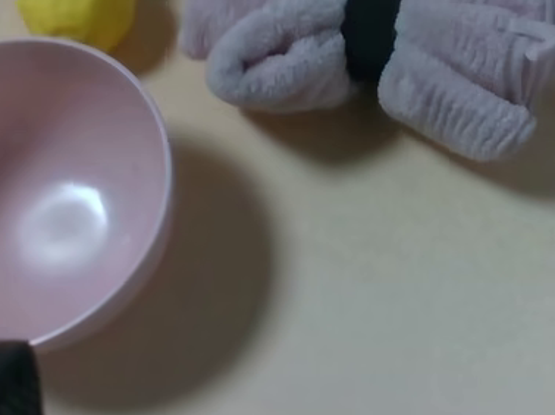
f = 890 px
How far forward is the pink bowl at (x=11, y=195), measured from the fingertips along where the gripper points, in cm? roughly 31.9 cm
How big is the sideways gap from the hand to the pink bowl at (x=11, y=195), and which way, in cm? 16.8 cm left
